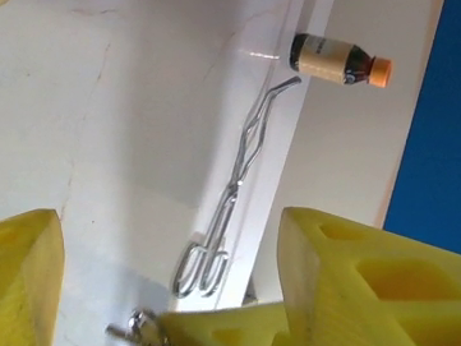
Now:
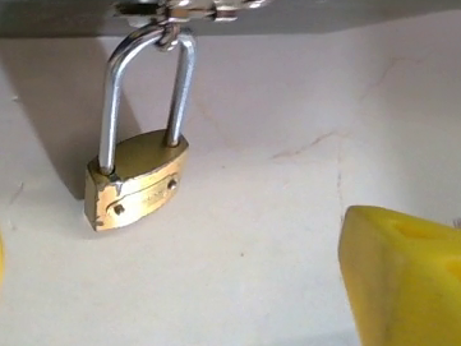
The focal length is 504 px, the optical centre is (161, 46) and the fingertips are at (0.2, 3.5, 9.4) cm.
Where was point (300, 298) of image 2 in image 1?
[55, 122]
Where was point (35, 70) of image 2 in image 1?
out of view
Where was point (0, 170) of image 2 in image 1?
out of view
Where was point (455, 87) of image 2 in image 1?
[194, 14]
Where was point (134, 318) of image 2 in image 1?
out of view
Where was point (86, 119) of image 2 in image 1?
out of view
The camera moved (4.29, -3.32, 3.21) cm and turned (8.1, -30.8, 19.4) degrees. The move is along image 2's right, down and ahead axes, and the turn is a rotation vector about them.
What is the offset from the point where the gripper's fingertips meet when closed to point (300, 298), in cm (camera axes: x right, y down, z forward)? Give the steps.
Same point in image 1: (55, 122)
Lens distortion: small
Without the rotation = (55, 122) rotated by (-8.1, 30.8, -19.4) degrees = (378, 188)
Disparity in y = 188 - 298 = -110 px
Pixels from centre = 188 - 46 = 142 px
Depth = (focal length * move down - pixels from centre * move ahead) / disparity = (504 * (-3.32) - 142 * 3.21) / (-110) = (-1673.28 - 455.82) / (-110) = -2129.1 / (-110) = 19.4 cm
Right of the camera = (x - centre x) * depth / focal length = (300 - 161) * 19.4 / 504 = 5.4 cm
Down from the camera = (y - centre y) * depth / focal length = (298 - 46) * 19.4 / 504 = 9.7 cm
Offset = (right, down, depth) - fingertips = (5.4, 9.7, 19.4) - (0.2, 3.5, 9.4) = (5.2, 6.2, 10.0) cm
Would closing now pinch that exact spot? no
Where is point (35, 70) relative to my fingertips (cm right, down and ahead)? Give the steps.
Same point in image 1: out of view, so can't triangulate
Estimated depth ≈ 15.2 cm
Right of the camera = (x - centre x) * depth / focal length = (35 - 161) * 15.2 / 504 = -3.8 cm
Down from the camera = (y - centre y) * depth / focal length = (70 - 46) * 15.2 / 504 = 0.7 cm
Offset = (right, down, depth) - fingertips = (-3.8, 0.7, 15.2) - (0.2, 3.5, 9.4) = (-4.0, -2.8, 5.8) cm
Would closing now pinch that exact spot? no
